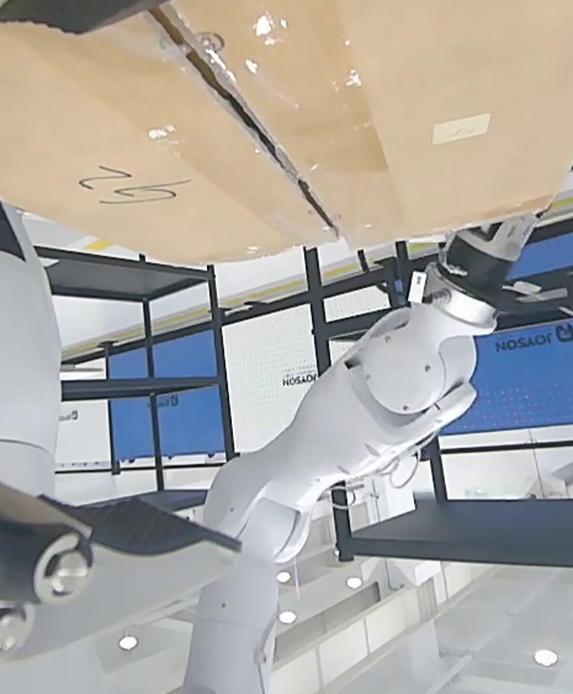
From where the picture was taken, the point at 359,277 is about 3.6 m away.
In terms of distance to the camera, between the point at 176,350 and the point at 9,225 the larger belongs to the point at 176,350.
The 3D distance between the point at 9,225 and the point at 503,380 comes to 2.9 m.
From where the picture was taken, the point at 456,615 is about 5.8 m away.
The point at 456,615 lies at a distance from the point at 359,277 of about 3.7 m.
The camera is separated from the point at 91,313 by 3.7 m.
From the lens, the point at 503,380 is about 3.1 m away.
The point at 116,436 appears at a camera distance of 4.0 m.
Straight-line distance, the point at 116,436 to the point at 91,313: 0.9 m.
